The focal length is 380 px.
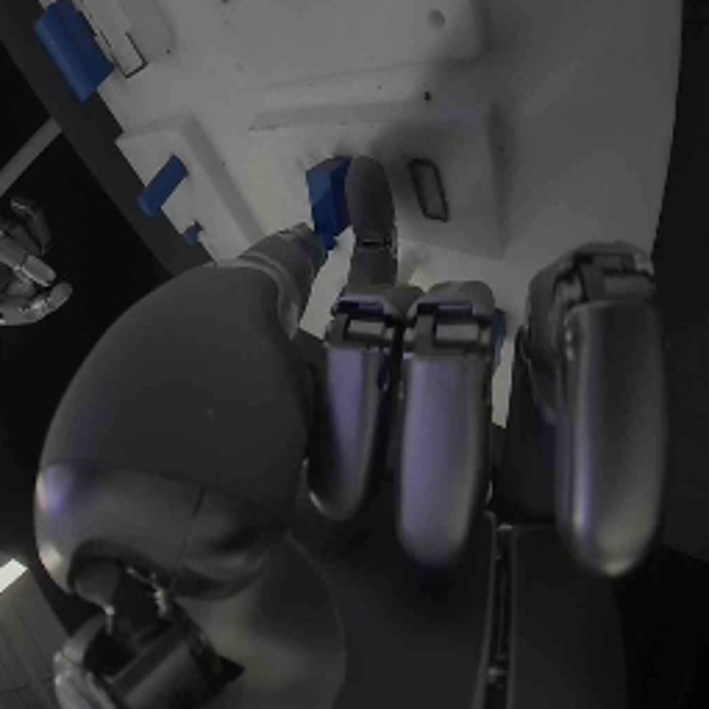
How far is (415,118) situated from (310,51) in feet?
0.13

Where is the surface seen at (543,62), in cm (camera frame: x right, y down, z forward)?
(5.3, -5.8, 8.2)

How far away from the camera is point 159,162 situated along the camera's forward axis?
24.8 cm

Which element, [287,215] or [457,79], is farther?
[287,215]

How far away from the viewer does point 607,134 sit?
86 mm

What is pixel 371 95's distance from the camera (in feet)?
0.40

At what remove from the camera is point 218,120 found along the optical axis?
188 mm

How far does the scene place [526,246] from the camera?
0.445 ft

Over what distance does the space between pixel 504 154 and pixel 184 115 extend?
19.4 cm

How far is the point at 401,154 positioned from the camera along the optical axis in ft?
0.41

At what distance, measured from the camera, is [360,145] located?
0.439 feet

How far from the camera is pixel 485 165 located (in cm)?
10.9

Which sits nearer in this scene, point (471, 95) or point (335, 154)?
point (471, 95)

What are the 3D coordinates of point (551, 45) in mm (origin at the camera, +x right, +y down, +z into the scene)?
(54, -59, 77)

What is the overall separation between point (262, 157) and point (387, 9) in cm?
10.7

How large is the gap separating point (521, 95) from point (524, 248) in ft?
0.18

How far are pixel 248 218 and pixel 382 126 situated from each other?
0.16 meters

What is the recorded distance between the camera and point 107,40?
15.5 cm

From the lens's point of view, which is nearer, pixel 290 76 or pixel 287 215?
pixel 290 76

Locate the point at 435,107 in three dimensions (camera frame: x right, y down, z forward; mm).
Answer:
(27, -61, 109)

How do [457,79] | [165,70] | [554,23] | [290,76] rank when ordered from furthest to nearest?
[165,70]
[290,76]
[457,79]
[554,23]

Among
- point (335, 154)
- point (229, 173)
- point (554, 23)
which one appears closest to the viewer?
point (554, 23)
